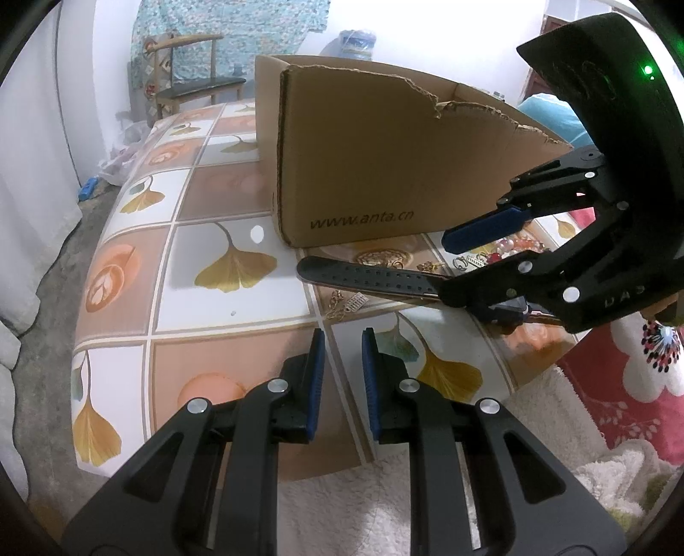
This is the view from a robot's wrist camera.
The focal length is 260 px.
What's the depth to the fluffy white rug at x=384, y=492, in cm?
8.6 cm
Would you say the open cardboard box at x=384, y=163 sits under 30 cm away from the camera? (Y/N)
Y
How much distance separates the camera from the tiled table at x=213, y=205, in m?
0.194 m
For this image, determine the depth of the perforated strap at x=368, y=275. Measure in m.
0.164 m
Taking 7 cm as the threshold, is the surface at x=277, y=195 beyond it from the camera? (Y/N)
Y
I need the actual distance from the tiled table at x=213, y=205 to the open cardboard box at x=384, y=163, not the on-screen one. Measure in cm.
14.2 cm
